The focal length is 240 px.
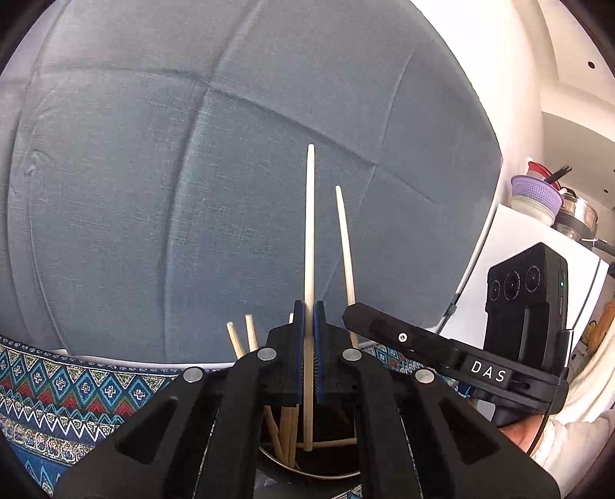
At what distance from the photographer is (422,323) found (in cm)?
60.5

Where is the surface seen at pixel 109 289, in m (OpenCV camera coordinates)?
(-0.191, 0.038, 0.166)

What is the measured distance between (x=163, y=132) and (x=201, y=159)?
4.1 centimetres

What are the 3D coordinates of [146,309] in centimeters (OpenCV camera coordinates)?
(-16.6, 6.2, 19.6)

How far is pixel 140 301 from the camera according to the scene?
0.189 meters

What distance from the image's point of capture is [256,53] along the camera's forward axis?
0.483ft

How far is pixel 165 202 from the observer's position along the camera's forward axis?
0.550ft

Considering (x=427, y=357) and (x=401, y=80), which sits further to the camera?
(x=401, y=80)

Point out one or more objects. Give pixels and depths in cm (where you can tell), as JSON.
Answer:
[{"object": "patterned blue cloth", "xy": [76, 388]}, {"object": "blue-grey padded headboard", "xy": [191, 173], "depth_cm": 16.9}, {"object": "purple basket", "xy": [536, 194]}, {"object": "pale wooden chopstick", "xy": [310, 223]}, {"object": "round metal holder", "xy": [307, 466]}]

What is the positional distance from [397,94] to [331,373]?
1.019 feet

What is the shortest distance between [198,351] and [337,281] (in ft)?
0.677

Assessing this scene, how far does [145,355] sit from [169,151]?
23.2 centimetres

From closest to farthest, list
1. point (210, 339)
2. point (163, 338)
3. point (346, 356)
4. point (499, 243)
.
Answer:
point (346, 356) < point (163, 338) < point (210, 339) < point (499, 243)

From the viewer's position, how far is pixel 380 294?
39.8 centimetres

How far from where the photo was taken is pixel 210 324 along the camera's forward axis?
0.804 ft

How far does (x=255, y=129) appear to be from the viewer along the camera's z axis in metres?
0.180

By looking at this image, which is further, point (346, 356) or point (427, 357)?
point (427, 357)

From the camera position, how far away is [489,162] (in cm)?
46.6
